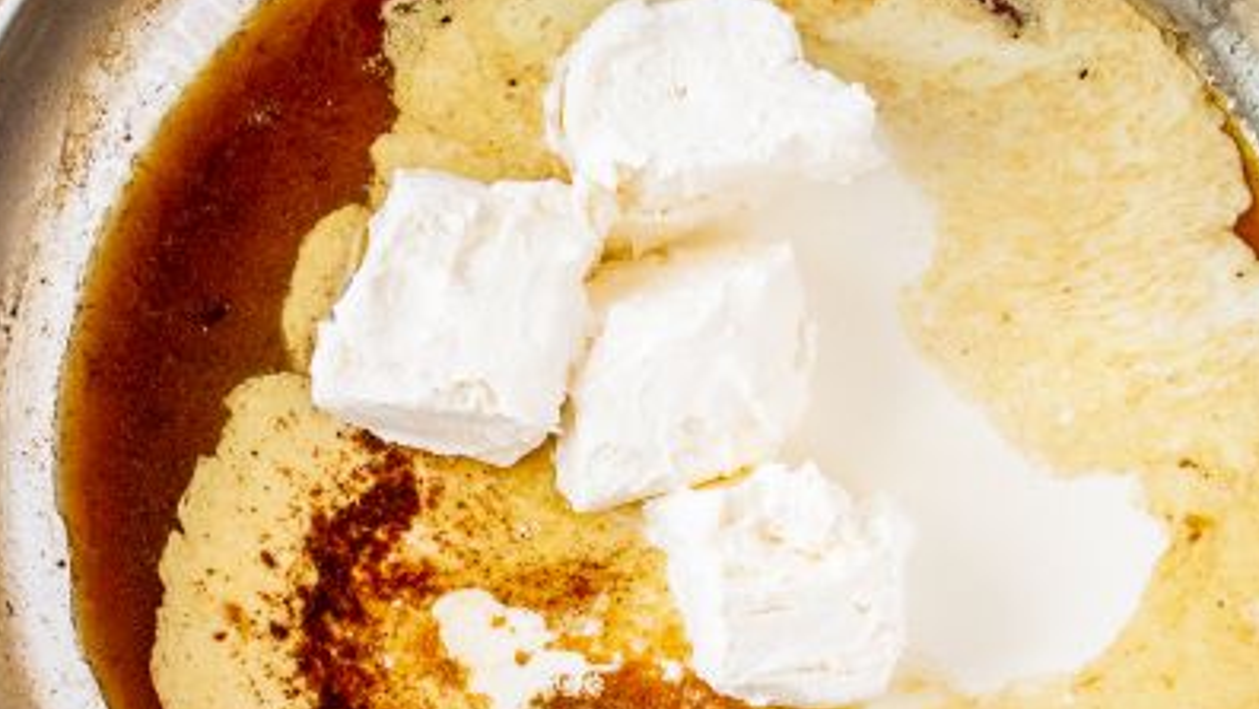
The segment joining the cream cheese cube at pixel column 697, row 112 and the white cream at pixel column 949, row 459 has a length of seven centimetres.
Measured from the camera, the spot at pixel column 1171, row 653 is fifty-nine centimetres away.
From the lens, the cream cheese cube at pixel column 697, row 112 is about fifty-seven centimetres away.
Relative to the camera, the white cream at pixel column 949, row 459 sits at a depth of fifty-nine centimetres.
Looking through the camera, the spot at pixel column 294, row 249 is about fifty-nine centimetres away.
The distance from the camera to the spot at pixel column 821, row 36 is fifty-nine centimetres.
